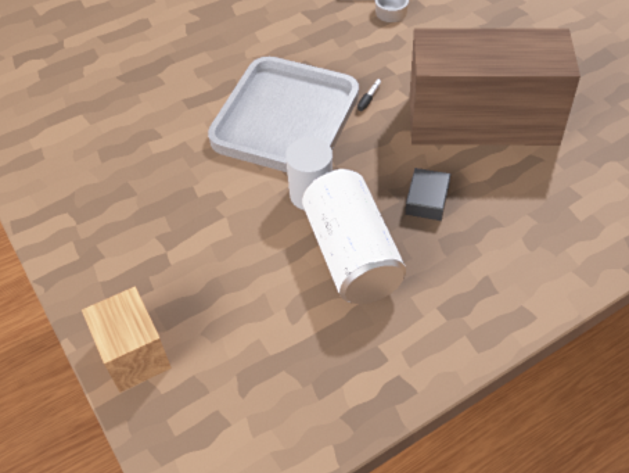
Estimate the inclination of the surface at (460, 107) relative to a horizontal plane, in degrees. 90°
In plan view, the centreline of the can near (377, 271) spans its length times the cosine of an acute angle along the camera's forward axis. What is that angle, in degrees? 15°
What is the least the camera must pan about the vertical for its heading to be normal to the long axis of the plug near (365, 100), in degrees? 61°
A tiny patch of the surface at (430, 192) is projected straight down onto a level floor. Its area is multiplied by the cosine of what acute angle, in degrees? 0°
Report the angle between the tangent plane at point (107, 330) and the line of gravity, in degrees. 90°
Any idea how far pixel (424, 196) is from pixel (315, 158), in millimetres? 119 mm
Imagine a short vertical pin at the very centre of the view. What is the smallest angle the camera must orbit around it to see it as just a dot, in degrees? 37°
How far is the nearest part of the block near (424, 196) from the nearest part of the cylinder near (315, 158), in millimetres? 79 mm
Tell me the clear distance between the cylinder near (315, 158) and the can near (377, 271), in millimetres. 6 mm
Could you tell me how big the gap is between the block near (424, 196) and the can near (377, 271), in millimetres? 36 mm
